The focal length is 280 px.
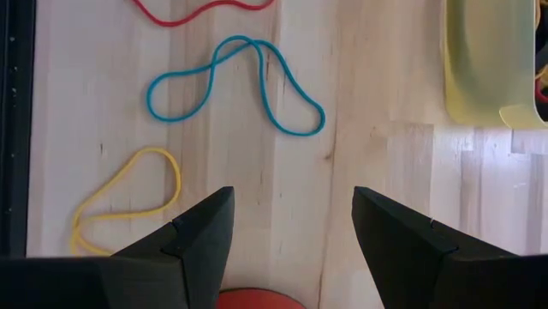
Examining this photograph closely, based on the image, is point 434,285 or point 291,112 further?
point 291,112

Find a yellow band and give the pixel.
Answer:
[128, 197]

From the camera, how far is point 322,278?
200 mm

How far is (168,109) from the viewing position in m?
0.169

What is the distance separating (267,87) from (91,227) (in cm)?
13.6

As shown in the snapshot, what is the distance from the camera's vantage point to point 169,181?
170 millimetres

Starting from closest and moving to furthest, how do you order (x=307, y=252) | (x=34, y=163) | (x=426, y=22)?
(x=34, y=163)
(x=307, y=252)
(x=426, y=22)

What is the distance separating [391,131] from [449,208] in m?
0.085

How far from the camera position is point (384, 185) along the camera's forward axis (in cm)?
21.2

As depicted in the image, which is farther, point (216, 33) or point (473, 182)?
point (473, 182)

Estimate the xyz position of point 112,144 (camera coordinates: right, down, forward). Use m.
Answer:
(-0.093, -0.006, 0.161)

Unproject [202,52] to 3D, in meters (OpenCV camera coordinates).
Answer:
(-0.044, -0.063, 0.174)

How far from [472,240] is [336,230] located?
0.464 ft

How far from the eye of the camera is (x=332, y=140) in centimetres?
20.0

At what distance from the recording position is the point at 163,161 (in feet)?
0.554

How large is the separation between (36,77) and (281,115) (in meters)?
0.141

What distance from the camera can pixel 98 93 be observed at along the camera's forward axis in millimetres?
159

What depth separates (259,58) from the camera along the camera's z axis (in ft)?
0.601
